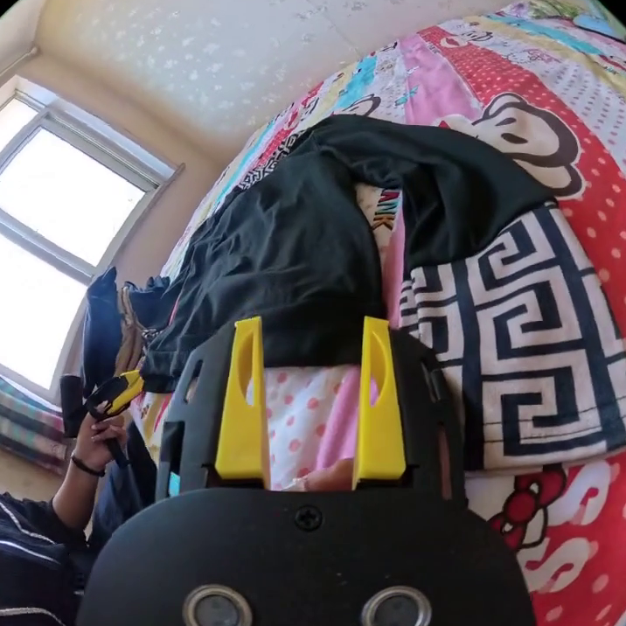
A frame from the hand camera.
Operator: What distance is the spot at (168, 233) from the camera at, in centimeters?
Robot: I'd estimate 137.1 centimeters.
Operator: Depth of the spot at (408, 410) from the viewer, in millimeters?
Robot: The spot at (408, 410) sits about 72 millimeters away.
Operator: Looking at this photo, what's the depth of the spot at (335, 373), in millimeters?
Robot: It's about 167 millimeters away.
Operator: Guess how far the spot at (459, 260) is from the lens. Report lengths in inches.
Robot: The camera is 5.3 inches from the spot at (459, 260).
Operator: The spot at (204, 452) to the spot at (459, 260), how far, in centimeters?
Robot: I get 16.1 centimeters.
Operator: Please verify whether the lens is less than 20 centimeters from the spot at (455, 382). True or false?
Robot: true
